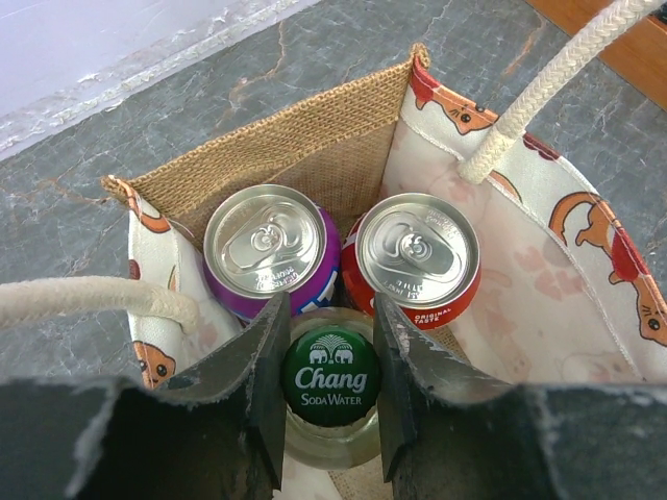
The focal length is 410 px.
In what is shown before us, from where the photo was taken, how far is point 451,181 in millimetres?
192

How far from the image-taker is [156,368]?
0.126 metres

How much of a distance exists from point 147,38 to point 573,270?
34.3 cm

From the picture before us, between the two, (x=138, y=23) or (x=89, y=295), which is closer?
(x=89, y=295)

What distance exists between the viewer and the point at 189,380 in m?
0.076

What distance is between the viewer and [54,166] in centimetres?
32.0

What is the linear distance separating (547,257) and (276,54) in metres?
0.293

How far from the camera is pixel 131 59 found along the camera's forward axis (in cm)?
32.6

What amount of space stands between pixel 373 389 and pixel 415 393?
0.032 meters

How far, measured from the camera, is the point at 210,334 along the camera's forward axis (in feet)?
0.563

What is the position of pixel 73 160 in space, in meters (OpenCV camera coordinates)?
(-0.213, -0.071, 0.322)

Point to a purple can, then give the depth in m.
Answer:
(269,245), 0.177 m

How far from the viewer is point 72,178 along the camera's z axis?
1.039 ft

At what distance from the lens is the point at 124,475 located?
0.040 metres

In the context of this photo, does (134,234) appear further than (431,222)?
No

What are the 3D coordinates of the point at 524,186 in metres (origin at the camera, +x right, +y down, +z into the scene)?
(0.078, -0.026, 0.170)

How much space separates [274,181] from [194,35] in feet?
0.755

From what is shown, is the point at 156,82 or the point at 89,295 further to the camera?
the point at 156,82

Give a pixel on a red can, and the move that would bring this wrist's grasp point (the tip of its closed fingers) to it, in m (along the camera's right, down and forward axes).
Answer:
(415, 255), offset (0.034, -0.016, 0.023)

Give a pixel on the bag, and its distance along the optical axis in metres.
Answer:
[302,146], 0.176 metres
